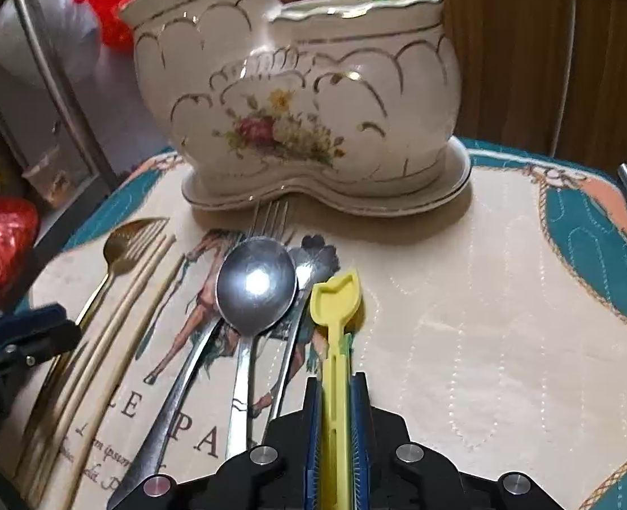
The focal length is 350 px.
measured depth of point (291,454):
77 mm.
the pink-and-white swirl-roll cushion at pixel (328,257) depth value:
Pink-and-white swirl-roll cushion not visible.
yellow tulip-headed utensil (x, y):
(334,301)
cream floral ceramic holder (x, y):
(292,86)
